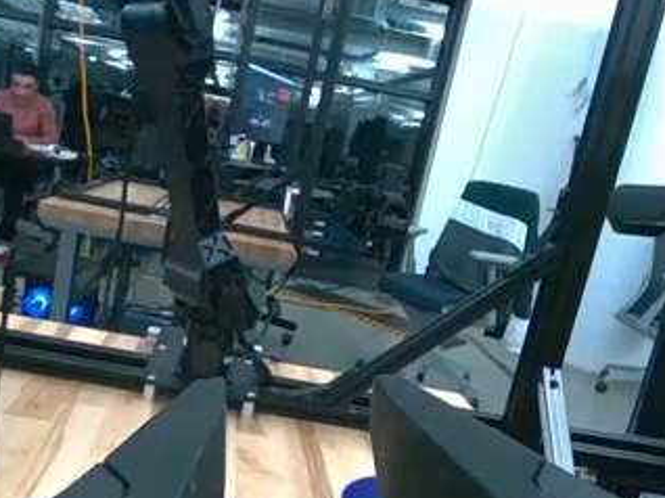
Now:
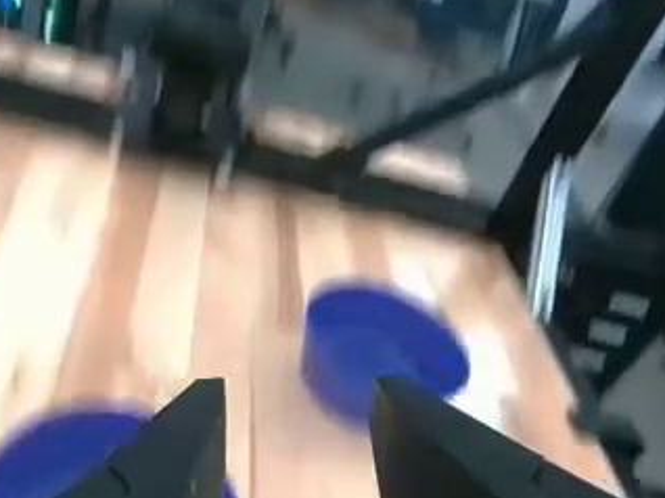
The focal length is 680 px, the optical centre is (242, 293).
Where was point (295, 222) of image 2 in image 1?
[319, 444]
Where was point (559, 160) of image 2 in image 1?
[547, 372]
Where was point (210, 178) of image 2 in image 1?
[236, 413]
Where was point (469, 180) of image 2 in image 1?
[474, 398]
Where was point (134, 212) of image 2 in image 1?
hidden
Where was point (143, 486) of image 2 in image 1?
on the gripper
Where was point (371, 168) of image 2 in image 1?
hidden
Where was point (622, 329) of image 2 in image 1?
out of view
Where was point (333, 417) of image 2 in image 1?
out of view
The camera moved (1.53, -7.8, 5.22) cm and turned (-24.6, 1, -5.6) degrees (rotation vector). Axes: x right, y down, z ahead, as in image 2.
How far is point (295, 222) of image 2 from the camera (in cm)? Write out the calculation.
Same point in image 1: (319, 444)
Lens distortion: small
Without the rotation = (319, 444) rotated by (24.6, -1, 5.6) degrees = (306, 154)
Parallax in y = 154 − 222 = -68 px
Pixels from centre = 154 − 293 = -139 px
Depth = (focal length × move down − pixels from centre × move ahead) ÷ parallax = (680 × (-7.8) − (-139) × 5.22) ÷ (-68) = (-5304 − (-725.58)) ÷ (-68) = -4578.42 ÷ (-68) = 67.3 cm
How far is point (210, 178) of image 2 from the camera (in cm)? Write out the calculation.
Same point in image 1: (236, 413)
Lens distortion: small
Without the rotation = (236, 413) rotated by (24.6, -1, 5.6) degrees = (227, 115)
Parallax in y = 115 − 178 = -63 px
Pixels from centre = 115 − 293 = -178 px
Depth = (focal length × move down − pixels from centre × move ahead) ÷ parallax = (680 × (-7.8) − (-178) × 5.22) ÷ (-63) = (-5304 − (-929.16)) ÷ (-63) = -4374.84 ÷ (-63) = 69.4 cm
